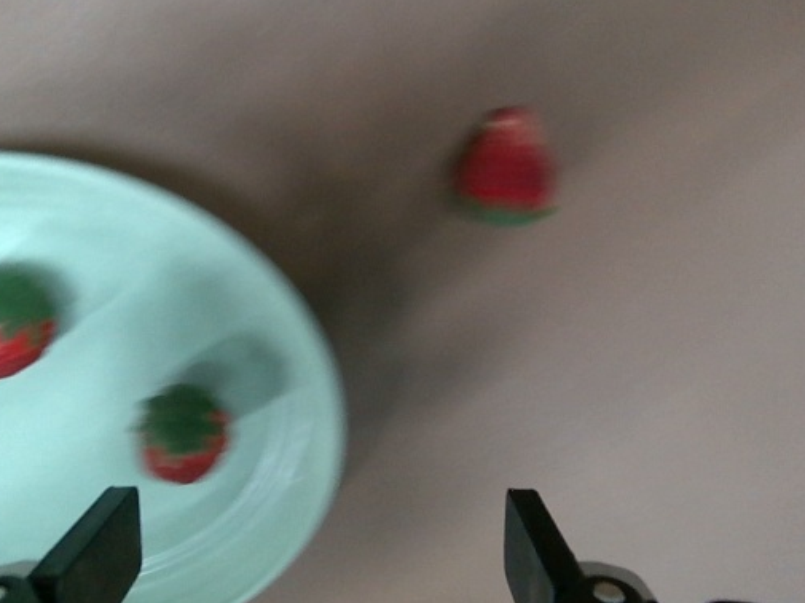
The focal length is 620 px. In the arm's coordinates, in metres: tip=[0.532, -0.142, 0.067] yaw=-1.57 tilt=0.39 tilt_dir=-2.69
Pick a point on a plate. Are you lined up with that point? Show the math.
Plate: pixel (267, 359)
Spot straight below the gripper: (306, 394)
Error right in the picture ≈ -0.013 m
Error up in the picture ≈ 0.008 m
Picture right, in the arm's axes = (cos(yaw), sin(yaw)) = (cos(-1.57), sin(-1.57)) = (0.001, -1.000)
Picture up, in the arm's axes = (-sin(yaw), cos(yaw)) = (1.000, 0.001)
Move = error right × picture right + error up × picture up = -0.013 × (0.001, -1.000) + 0.008 × (1.000, 0.001) = (0.008, 0.013) m
New position = tip + move = (0.532, -0.142) + (0.008, 0.013) = (0.540, -0.129) m
Length of the move = √(0.008² + 0.013²) = 0.015 m
Lined up (within 0.02 m)? 0.015 < 0.02, so yes
